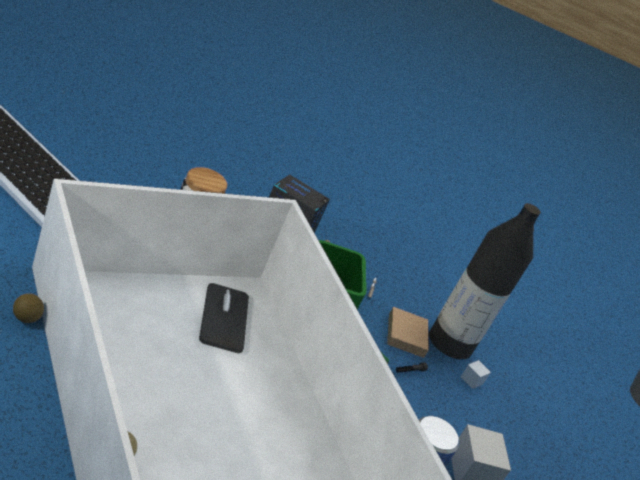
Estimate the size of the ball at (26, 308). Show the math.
Actual size ≈ 4.1 cm
Endpoints: (13, 308), (43, 308)
Size in the image = 43 − 13 = 30 px
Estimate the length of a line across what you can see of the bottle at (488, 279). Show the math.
Actual size ≈ 8.4 cm
Endpoints: (468, 266), (510, 293)
Size in the image = √((510 − 468)² + (293 − 266)²) = 50 px
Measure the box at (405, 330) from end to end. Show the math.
Actual size ≈ 7.5 cm
Endpoints: (388, 324), (427, 339)
Size in the image = √((427 − 388)² + (339 − 324)²) = 42 px
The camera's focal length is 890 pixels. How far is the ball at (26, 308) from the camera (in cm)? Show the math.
Depth = focal length × actual size ÷ size in the image = 890 × 4.1 ÷ 30 = 121.6 cm
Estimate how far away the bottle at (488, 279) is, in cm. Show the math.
Depth = focal length × actual size ÷ size in the image = 890 × 8.4 ÷ 50 = 149.5 cm
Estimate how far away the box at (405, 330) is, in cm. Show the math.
Depth = focal length × actual size ÷ size in the image = 890 × 7.5 ÷ 42 = 158.9 cm
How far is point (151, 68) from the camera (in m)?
2.063
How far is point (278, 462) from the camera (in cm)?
124.9
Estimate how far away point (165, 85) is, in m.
2.022
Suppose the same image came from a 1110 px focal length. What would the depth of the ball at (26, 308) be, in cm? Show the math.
Depth = focal length × actual size ÷ size in the image = 1110 × 4.1 ÷ 30 = 151.7 cm
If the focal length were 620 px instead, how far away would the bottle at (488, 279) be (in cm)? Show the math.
Depth = focal length × actual size ÷ size in the image = 620 × 8.4 ÷ 50 = 104.2 cm
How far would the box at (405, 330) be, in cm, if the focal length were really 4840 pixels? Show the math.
Depth = focal length × actual size ÷ size in the image = 4840 × 7.5 ÷ 42 = 864.3 cm
